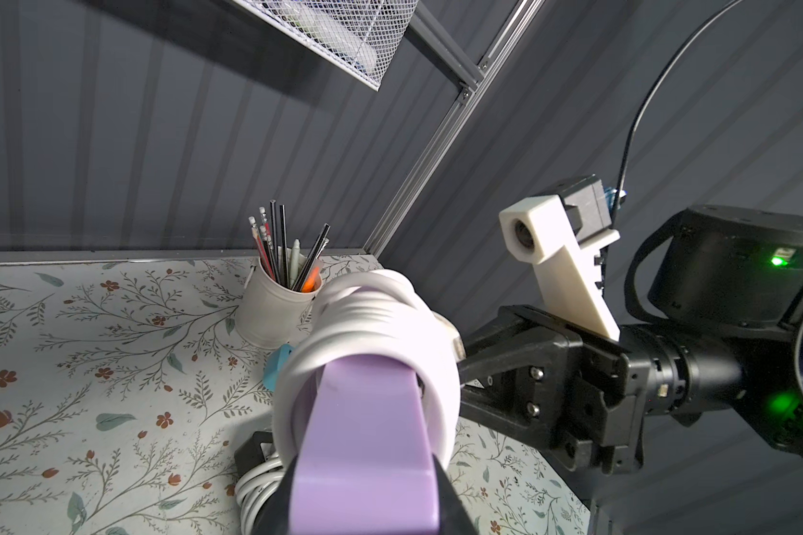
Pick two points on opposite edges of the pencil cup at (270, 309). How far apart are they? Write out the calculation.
Physical span ~ 8.4 cm
Edges: (242, 298), (299, 321)
Apparent span = sqrt((299 - 242)**2 + (321 - 298)**2) = 61 px
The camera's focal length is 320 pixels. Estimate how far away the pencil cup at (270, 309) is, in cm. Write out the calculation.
Distance = focal length * physical span / apparent span = 320 * 8.4 / 61 = 44.1 cm
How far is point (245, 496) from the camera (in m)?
0.302
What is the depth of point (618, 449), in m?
0.165
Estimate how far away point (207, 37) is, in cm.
37.9
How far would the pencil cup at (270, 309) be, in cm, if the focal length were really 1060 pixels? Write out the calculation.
Distance = focal length * physical span / apparent span = 1060 * 8.4 / 61 = 146.0 cm
